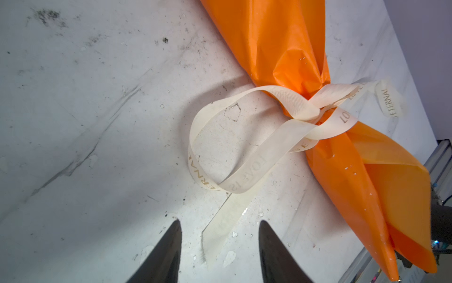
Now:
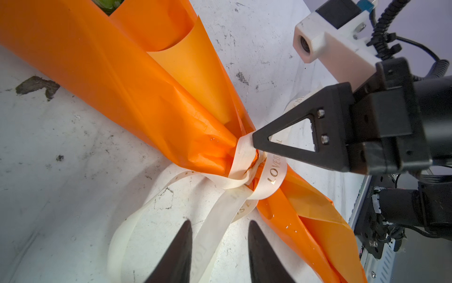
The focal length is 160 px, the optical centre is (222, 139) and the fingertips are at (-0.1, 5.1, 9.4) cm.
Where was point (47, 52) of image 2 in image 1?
out of view
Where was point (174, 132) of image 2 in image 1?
[271, 41]
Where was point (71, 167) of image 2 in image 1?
[171, 51]
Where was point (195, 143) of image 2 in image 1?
[286, 56]
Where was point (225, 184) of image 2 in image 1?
[298, 110]
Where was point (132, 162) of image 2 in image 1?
[215, 69]
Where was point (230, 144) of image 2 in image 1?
[315, 72]
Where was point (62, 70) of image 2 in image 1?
out of view
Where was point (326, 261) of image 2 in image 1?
[380, 210]
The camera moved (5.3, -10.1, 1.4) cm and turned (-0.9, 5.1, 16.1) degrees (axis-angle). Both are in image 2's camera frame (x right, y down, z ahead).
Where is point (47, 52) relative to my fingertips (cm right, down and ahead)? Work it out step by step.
Match in image 1: out of view, so can't triangulate
Depth: about 12.2 cm
Right of the camera: about -13.4 cm
Down from the camera: about -6.3 cm
Offset = (right, down, depth) - fingertips = (-13.4, -6.3, 12.2) - (-0.1, 5.1, 9.4) = (-13.3, -11.4, 2.8) cm
Between the fingers? no
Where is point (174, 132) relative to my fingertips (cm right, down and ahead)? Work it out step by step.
Match in image 1: (271, 41)
Lens distortion: small
Without the rotation = (271, 41) rotated by (0.9, -5.1, -16.1) degrees = (227, 31)
Shift in y = 31 - 132 = -101 px
Pixels from centre = 31 - 139 = -108 px
Depth = (focal length * move down - pixels from centre * move ahead) / shift = (160 * (-10.1) - (-108) * 1.4) / (-101) = (-1616 - (-151.2)) / (-101) = -1464.8 / (-101) = 14.5 cm
Right of the camera = (x - centre x) * depth / focal length = (174 - 222) * 14.5 / 160 = -4.3 cm
Down from the camera = (y - centre y) * depth / focal length = (132 - 139) * 14.5 / 160 = -0.6 cm
Offset = (right, down, depth) - fingertips = (-4.3, -0.6, 14.5) - (-0.1, 5.1, 9.4) = (-4.2, -5.7, 5.1) cm
Between the fingers? no
